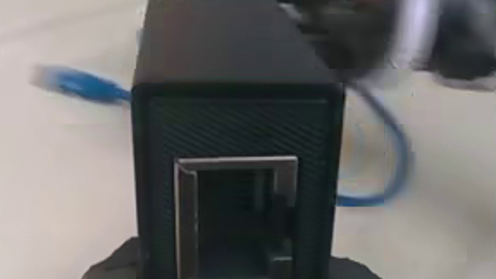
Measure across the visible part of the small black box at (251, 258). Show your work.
Actual size ≈ 2.0 cm
Opposite edges: (142, 258), (328, 258)
Size in the image = 328 − 142 = 186 px
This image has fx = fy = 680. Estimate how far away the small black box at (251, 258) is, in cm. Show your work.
Depth = focal length × actual size ÷ size in the image = 680 × 2.0 ÷ 186 = 7.3 cm
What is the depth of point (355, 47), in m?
0.291
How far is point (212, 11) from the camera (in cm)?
9.5
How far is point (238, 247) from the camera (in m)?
0.072
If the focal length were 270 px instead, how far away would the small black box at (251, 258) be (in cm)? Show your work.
Depth = focal length × actual size ÷ size in the image = 270 × 2.0 ÷ 186 = 2.9 cm
